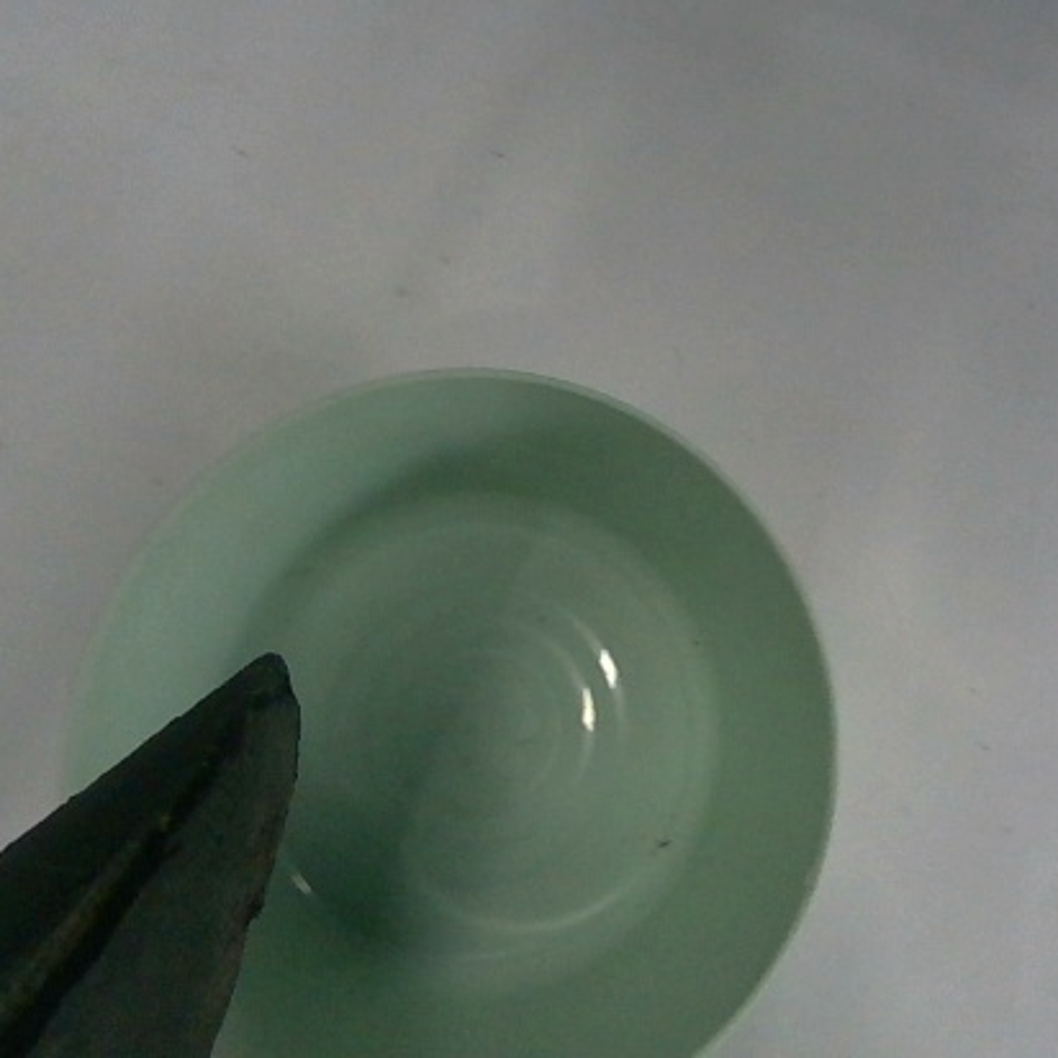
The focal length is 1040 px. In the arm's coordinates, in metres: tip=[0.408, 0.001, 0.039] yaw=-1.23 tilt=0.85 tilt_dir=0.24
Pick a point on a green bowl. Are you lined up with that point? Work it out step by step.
Green bowl: pixel (558, 820)
Going straight down, the gripper lands at: (623, 753)
Offset right in the picture ≈ -0.013 m
Offset up in the picture ≈ -0.012 m
Picture right, in the arm's axes = (cos(yaw), sin(yaw)) = (cos(-1.23), sin(-1.23)) = (0.334, -0.942)
Picture up, in the arm's axes = (-sin(yaw), cos(yaw)) = (0.942, 0.334)
Move = offset right · picture right + offset up · picture up = -0.013 · (0.334, -0.942) + (-0.012) · (0.942, 0.334) = (-0.016, 0.008) m
Target = tip + move = (0.408, 0.001) + (-0.016, 0.008) = (0.392, 0.009) m
Length of the move = √((-0.016)² + 0.008²) = 0.018 m
Lined up (within 0.02 m)? 0.018 < 0.02, so yes
